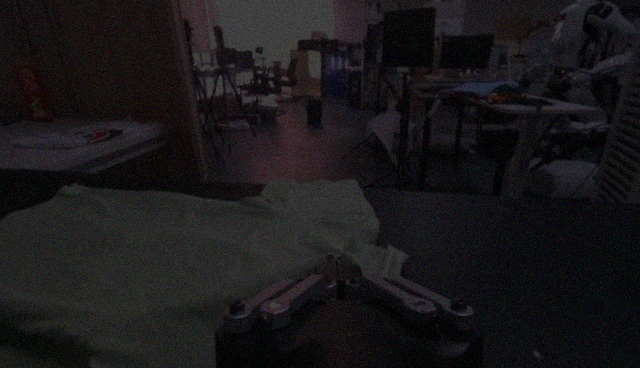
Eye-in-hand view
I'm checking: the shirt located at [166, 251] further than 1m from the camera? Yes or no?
No

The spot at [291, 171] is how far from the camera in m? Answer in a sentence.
Its depth is about 3.20m.

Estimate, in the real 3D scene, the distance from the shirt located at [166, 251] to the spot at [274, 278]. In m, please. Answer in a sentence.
My estimate is 0.15m.

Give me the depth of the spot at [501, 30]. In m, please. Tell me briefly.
Estimated at 5.99m.

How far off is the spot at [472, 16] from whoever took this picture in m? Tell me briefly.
Close to 6.26m.

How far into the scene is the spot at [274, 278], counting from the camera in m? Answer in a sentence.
It's roughly 0.35m from the lens.

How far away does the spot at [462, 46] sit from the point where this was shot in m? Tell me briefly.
Roughly 3.53m.

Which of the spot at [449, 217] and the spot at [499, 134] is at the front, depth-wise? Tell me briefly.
The spot at [449, 217], it seems.

